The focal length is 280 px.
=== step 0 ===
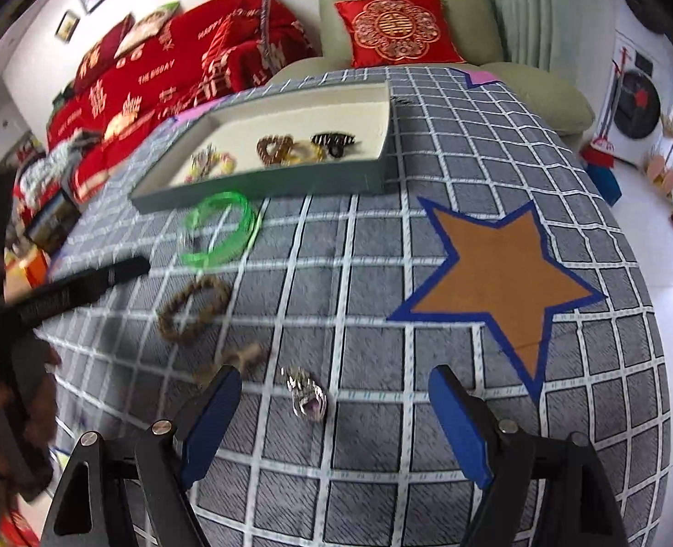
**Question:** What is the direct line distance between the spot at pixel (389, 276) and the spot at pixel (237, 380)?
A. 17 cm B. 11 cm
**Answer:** B

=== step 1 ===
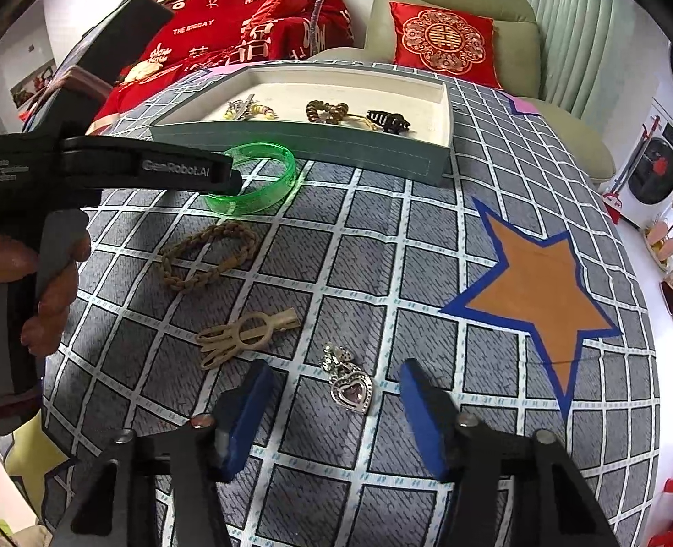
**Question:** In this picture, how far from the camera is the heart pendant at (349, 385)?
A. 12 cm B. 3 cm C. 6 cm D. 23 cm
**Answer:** A

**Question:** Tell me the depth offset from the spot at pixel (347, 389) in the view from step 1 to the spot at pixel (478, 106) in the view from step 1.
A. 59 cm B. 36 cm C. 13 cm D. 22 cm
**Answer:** D

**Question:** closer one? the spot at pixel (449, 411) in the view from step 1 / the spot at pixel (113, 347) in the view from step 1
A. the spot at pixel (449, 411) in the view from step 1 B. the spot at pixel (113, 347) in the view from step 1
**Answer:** A

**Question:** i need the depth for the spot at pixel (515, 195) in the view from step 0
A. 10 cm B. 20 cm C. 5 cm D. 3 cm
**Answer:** B

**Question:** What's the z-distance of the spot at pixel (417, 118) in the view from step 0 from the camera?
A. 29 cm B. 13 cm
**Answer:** A

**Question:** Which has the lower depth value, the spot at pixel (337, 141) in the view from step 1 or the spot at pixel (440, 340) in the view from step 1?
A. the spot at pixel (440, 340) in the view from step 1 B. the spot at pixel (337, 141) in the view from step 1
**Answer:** A

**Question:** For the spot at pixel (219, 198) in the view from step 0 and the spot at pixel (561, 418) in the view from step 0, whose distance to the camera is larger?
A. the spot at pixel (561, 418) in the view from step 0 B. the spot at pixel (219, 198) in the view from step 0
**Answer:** B

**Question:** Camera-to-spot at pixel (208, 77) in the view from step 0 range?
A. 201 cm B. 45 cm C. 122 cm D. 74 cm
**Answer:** D

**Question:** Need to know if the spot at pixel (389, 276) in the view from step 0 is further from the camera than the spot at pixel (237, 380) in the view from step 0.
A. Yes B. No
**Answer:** A

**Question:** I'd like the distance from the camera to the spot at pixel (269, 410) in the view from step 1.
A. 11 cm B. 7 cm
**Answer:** A

